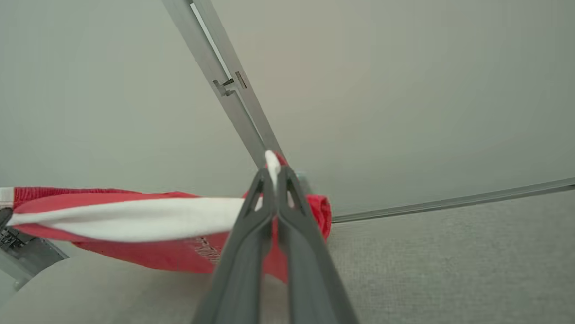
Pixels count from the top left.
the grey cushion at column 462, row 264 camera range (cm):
23.3
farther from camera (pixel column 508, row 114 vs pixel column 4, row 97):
pixel column 4, row 97
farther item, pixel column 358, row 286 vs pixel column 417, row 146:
pixel column 417, row 146
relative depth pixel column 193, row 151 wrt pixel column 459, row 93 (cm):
13.5
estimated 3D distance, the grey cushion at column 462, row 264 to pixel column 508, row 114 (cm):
39.5
